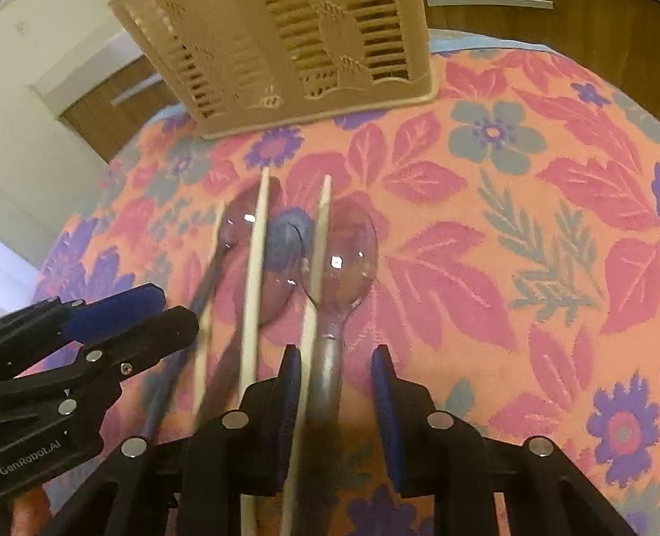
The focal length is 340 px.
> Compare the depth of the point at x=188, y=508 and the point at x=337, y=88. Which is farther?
The point at x=337, y=88
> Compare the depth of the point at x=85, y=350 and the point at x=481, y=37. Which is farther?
The point at x=481, y=37
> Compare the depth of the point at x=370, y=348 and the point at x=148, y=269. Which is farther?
The point at x=148, y=269
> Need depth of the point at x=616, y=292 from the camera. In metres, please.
0.107 m
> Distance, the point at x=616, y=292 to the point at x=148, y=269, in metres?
0.260 m
